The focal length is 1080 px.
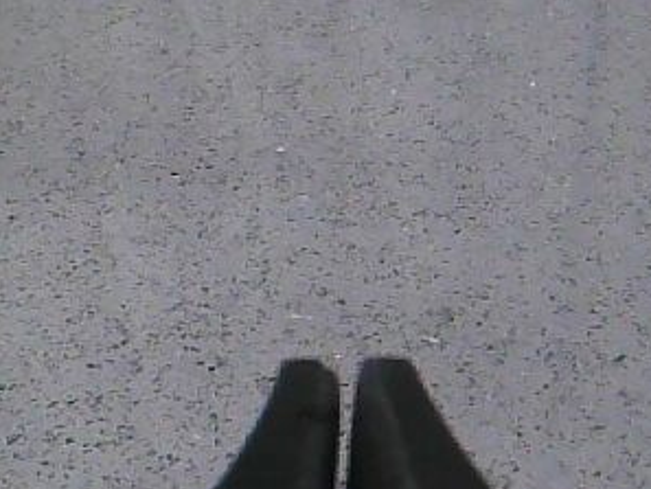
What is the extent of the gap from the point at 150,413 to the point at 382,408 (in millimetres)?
283

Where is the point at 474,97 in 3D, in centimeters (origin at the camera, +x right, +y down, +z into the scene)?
(7.4, -7.2, 52.7)

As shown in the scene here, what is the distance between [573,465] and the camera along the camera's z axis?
354mm

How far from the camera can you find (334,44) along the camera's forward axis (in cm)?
57.0

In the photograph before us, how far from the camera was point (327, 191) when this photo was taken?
0.47 metres

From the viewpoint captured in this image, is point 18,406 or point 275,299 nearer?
point 18,406

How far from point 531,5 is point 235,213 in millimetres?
246

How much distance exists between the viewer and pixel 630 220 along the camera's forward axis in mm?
450

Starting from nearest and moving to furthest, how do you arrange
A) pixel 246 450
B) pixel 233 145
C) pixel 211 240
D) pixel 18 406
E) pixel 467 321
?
pixel 246 450 < pixel 18 406 < pixel 467 321 < pixel 211 240 < pixel 233 145

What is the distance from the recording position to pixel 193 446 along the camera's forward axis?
0.36m

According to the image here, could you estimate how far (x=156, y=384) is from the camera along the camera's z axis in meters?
0.39

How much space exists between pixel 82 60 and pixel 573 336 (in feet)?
0.99

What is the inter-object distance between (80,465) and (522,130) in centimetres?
25.7

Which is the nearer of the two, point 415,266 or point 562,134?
point 415,266

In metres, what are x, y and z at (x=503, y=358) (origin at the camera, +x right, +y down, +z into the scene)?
(0.063, 0.040, 0.390)

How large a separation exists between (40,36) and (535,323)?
1.071ft

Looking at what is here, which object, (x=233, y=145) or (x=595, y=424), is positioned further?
(x=233, y=145)

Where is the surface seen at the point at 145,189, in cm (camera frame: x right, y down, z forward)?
(-7.8, -2.4, 47.2)

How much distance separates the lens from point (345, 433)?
0.24 metres

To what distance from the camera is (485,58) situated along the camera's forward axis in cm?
55.8

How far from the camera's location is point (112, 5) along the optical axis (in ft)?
2.00

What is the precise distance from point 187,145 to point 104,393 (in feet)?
0.50

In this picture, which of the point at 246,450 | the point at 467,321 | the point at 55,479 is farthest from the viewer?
the point at 467,321
